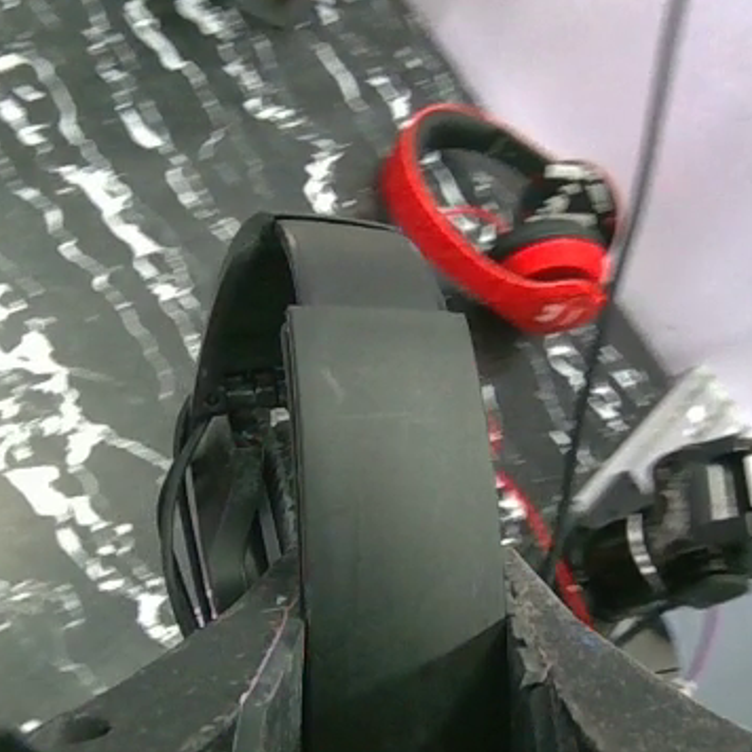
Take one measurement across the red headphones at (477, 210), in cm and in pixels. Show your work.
Physical size ≈ 17.2 cm
Edge pixels: (385, 168), (608, 271)
Size in the image = √((608 - 385)² + (271 - 168)²) = 246 px
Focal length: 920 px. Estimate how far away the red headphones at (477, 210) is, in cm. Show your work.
Distance = focal length · physical size / size in the image = 920 · 17.2 / 246 = 64.3 cm
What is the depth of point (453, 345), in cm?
12.5
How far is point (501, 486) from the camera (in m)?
0.610
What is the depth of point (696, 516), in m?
0.526
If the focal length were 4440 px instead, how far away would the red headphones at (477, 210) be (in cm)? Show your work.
Distance = focal length · physical size / size in the image = 4440 · 17.2 / 246 = 310.4 cm
